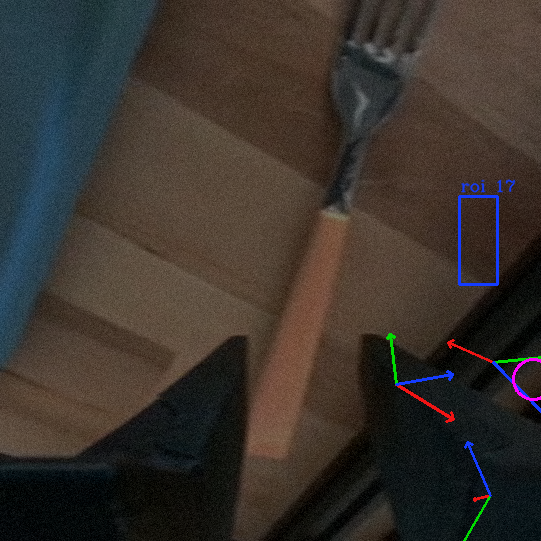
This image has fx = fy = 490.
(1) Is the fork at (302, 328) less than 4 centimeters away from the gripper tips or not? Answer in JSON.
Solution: {"result": false}
